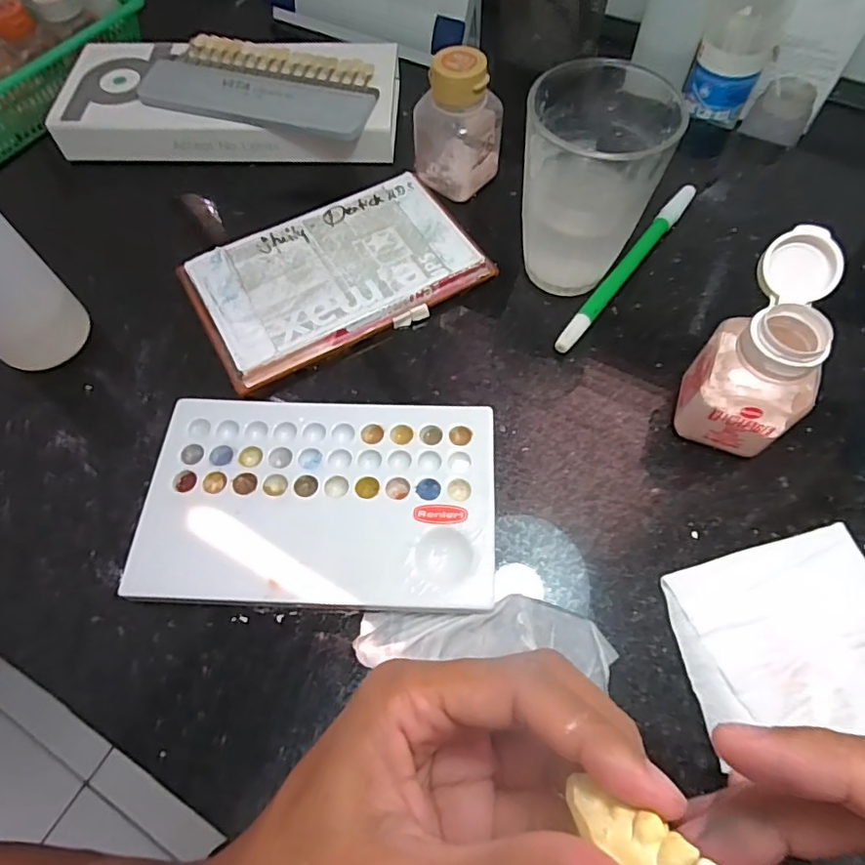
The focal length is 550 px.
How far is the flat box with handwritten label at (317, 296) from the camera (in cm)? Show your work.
Edge pixels: (207, 335), (457, 223)
True size across the view ≈ 15.3 cm
Size in the image = √((457 − 207)² + (335 − 223)²) = 274 px
Depth = focal length × true size ÷ size in the image = 550 × 15.3 ÷ 274 = 30.7 cm
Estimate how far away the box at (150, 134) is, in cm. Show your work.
Edge pixels: (53, 102), (399, 102)
True size across the view ≈ 22.5 cm
Size in the image = 399 − 53 = 346 px
Depth = focal length × true size ÷ size in the image = 550 × 22.5 ÷ 346 = 35.8 cm
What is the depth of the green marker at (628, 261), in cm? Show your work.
Edge pixels: (694, 185), (556, 350)
True size across the view ≈ 12.1 cm
Size in the image = √((694 − 556)² + (350 − 185)²) = 215 px
Depth = focal length × true size ÷ size in the image = 550 × 12.1 ÷ 215 = 31.0 cm
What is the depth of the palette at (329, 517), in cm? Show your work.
Edge pixels: (144, 502), (495, 513)
True size across the view ≈ 15.7 cm
Size in the image = √((495 − 144)² + (513 − 502)²) = 351 px
Depth = focal length × true size ÷ size in the image = 550 × 15.7 ÷ 351 = 24.6 cm
